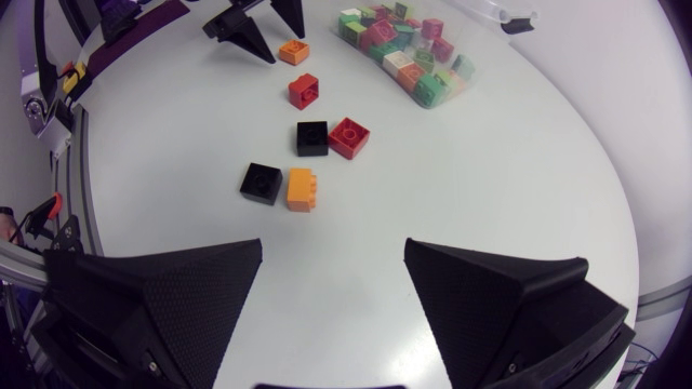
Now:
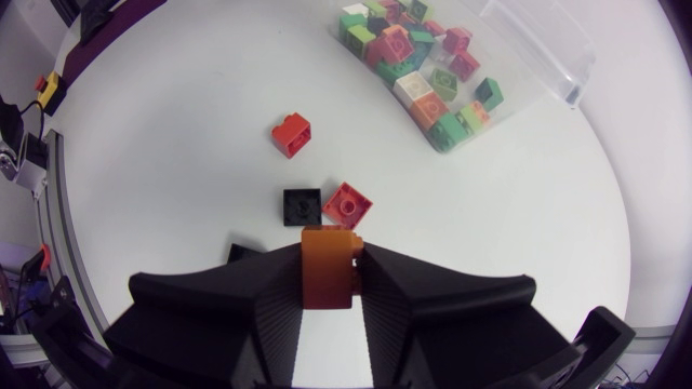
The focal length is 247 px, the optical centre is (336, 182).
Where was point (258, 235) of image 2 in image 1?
[273, 164]
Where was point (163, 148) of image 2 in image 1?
[192, 109]
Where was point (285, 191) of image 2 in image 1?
[299, 124]
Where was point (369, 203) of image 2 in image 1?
[367, 131]
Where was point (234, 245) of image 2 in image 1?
[252, 164]
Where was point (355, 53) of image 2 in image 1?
[351, 43]
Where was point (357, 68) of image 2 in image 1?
[354, 54]
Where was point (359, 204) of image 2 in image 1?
[359, 132]
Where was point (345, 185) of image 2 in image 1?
[347, 119]
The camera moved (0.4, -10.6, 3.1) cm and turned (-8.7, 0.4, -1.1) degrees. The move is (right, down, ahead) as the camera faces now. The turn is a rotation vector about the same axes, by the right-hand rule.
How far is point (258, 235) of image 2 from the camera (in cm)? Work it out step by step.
Match in image 1: (273, 164)
Lens distortion: small
Without the rotation = (273, 164) rotated by (8.7, -0.4, 1.1) degrees = (270, 124)
Disparity in y = 124 − 235 = -111 px
Pixels from centre = 124 − 182 = -58 px
Depth = (focal length × move down − pixels from centre × move ahead) ÷ disparity = (247 × (-10.6) − (-58) × 3.1) ÷ (-111) = (-2618.2 − (-179.8)) ÷ (-111) = -2438.4 ÷ (-111) = 22.0 cm
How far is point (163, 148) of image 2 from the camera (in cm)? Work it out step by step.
Match in image 1: (192, 109)
Lens distortion: too large to triangulate
Depth by eye ≈ 23.3 cm
